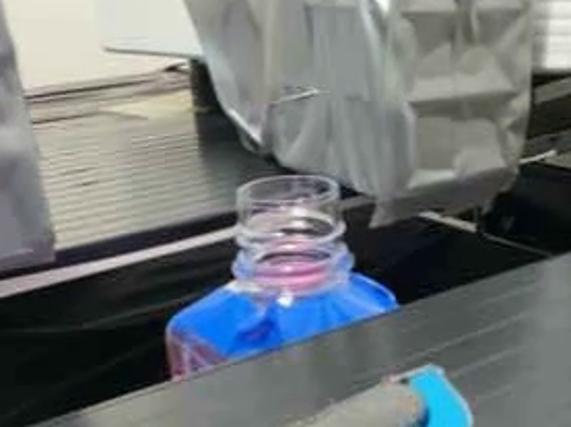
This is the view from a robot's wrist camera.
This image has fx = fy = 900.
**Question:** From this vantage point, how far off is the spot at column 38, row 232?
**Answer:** In camera coordinates, the spot at column 38, row 232 has a depth of 34.2 centimeters.

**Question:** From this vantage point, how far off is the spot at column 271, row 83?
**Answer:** In camera coordinates, the spot at column 271, row 83 has a depth of 45.3 centimeters.

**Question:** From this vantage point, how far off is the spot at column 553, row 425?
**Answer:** In camera coordinates, the spot at column 553, row 425 has a depth of 20.2 centimeters.

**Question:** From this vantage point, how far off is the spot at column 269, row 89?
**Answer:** In camera coordinates, the spot at column 269, row 89 has a depth of 46.0 centimeters.

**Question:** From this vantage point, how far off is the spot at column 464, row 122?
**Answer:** In camera coordinates, the spot at column 464, row 122 has a depth of 40.6 centimeters.

